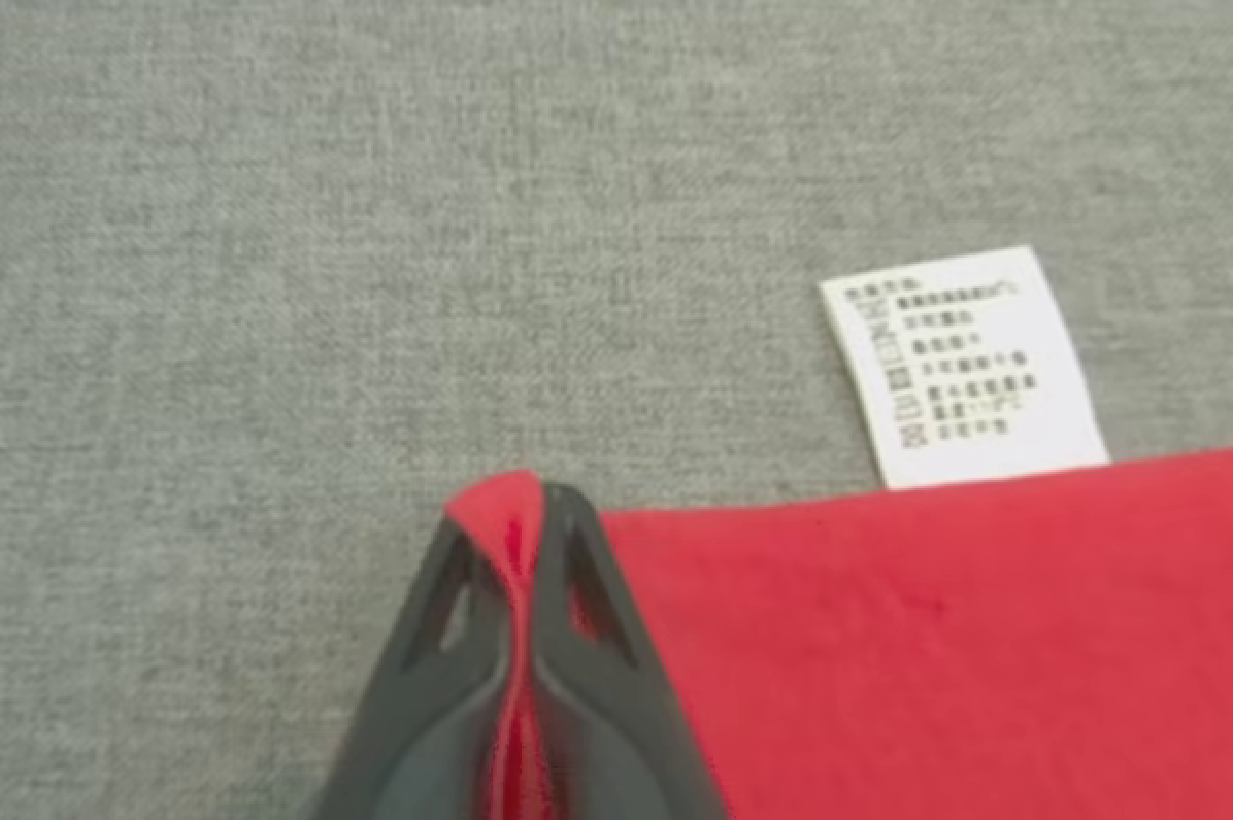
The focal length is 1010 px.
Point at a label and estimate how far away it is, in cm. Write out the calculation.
Position in the image: (963, 367)
Edges: (929, 260), (997, 476)
Size in pixels = √((997 - 929)² + (476 - 260)²) = 226 px
Real size ≈ 2.7 cm
Depth = focal length · real size / size in pixels = 1010 · 2.7 / 226 = 12.1 cm
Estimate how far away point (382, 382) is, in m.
0.114
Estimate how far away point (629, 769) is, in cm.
7.1
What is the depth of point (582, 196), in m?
0.123
